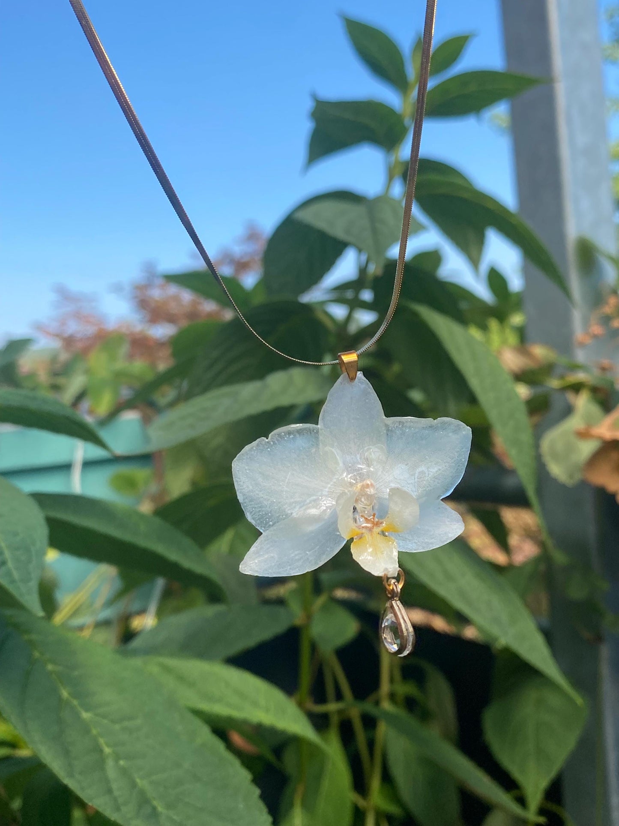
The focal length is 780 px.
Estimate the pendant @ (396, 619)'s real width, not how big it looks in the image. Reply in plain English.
The pendant @ (396, 619) measures 0.006 metres across.
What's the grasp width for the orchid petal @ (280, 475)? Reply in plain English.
Width-wise, the orchid petal @ (280, 475) comes in at 0.023 metres.
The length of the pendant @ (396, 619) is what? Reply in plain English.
The object referred to as the pendant @ (396, 619) is roughly 0.017 metres long.
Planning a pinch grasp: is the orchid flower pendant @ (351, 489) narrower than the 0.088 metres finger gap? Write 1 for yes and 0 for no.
1
